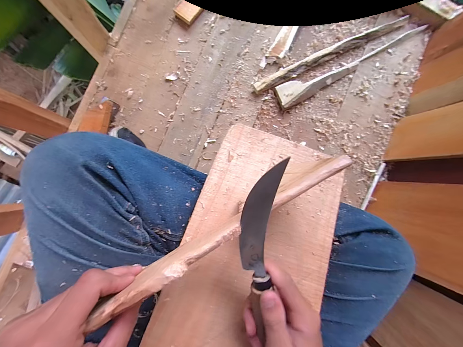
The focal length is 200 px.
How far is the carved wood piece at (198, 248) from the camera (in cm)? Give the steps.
Edge pixels: (89, 333), (310, 164)
Actual span ≈ 23.4 cm
Span in the image = √((310 - 89)² + (333 - 164)²) = 278 px
Depth = focal length · actual span / span in the image = 200 · 23.4 / 278 = 16.8 cm
